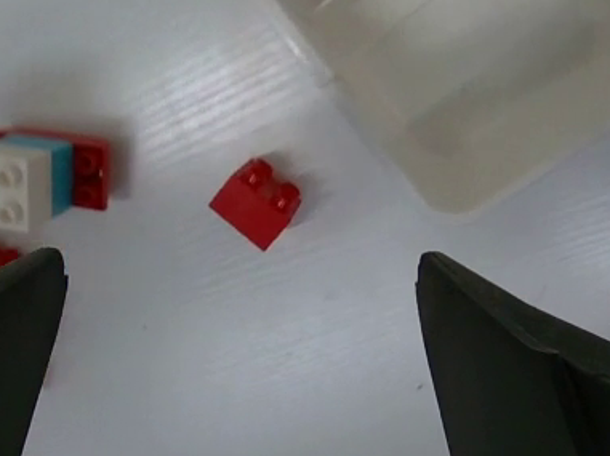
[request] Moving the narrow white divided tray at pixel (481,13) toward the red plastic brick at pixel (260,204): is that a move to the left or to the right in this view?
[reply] Left
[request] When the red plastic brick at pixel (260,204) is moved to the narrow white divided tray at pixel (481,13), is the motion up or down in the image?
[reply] Up
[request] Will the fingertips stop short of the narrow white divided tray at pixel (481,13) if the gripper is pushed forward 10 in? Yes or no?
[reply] No
